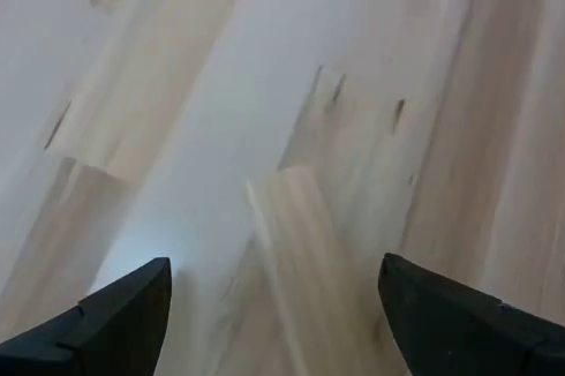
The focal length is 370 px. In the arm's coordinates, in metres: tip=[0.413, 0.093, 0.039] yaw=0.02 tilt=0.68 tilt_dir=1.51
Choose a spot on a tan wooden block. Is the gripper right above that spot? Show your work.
Tan wooden block: pixel (310, 283)
Going straight down, the gripper lands at: (263, 289)
Offset right in the picture ≈ 0.018 m
Offset up in the picture ≈ 0.003 m
Picture right, in the arm's axes = (cos(yaw), sin(yaw)) = (cos(0.02), sin(0.02)) = (1.000, 0.020)
Picture up, in the arm's axes = (-sin(yaw), cos(yaw)) = (-0.020, 1.000)
Move = offset right × picture right + offset up × picture up = 0.018 × (1.000, 0.020) + 0.003 × (-0.020, 1.000) = (0.018, 0.003) m
Target = tip + move = (0.413, 0.093) + (0.018, 0.003) = (0.431, 0.096) m
Length of the move = √(0.018² + 0.003²) = 0.018 m
Lined up (within 0.02 m)? 0.018 < 0.02, so yes
